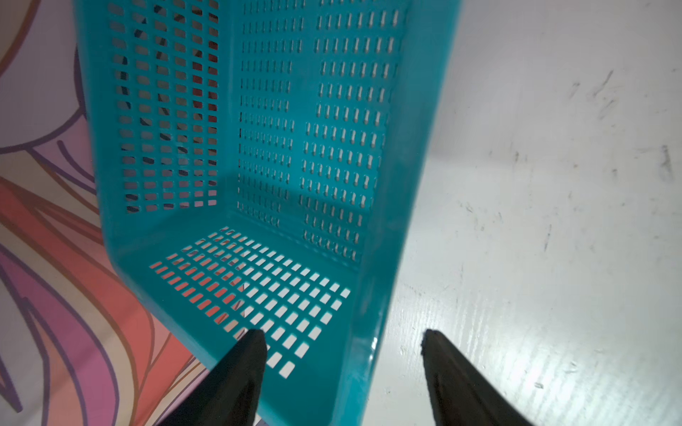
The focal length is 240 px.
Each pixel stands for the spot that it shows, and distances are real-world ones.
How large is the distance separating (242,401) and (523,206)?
16.7 cm

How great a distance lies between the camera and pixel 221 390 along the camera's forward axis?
0.215ft

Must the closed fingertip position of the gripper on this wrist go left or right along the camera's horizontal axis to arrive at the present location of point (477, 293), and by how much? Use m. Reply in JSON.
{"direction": "right", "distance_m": 0.093}

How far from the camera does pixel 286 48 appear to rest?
0.668ft

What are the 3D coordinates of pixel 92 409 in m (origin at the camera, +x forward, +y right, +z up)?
(0.233, -0.244, -0.184)

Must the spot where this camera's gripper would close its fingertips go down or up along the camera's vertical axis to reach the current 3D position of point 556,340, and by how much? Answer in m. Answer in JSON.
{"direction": "down", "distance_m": 0.024}

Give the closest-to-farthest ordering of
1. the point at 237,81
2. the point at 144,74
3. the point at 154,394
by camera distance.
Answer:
1. the point at 144,74
2. the point at 237,81
3. the point at 154,394

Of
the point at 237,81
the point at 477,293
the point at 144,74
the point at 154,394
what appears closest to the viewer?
the point at 477,293

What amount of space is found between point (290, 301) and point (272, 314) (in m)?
0.014

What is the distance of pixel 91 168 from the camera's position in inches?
7.82

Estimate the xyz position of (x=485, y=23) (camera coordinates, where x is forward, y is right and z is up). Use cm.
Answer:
(13.8, 8.4, 10.1)

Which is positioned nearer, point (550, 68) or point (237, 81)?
point (550, 68)

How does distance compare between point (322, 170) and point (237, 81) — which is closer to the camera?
point (322, 170)

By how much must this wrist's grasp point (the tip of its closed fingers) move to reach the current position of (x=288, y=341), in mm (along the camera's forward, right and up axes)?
(55, -33, -27)

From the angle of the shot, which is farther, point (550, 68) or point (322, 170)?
point (322, 170)

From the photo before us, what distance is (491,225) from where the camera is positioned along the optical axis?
0.152m

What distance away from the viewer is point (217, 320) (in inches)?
6.34

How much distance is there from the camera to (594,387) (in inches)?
5.43

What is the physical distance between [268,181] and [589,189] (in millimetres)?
232

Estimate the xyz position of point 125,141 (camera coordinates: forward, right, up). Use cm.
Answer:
(19.1, -17.3, 5.1)

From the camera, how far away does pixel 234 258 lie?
20.9 cm

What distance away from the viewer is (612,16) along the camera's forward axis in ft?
0.373

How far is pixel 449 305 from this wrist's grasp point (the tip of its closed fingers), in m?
0.111

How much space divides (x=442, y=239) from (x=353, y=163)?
0.275 ft

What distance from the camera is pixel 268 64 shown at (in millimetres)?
217

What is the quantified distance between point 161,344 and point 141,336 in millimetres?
26

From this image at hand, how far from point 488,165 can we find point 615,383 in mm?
133
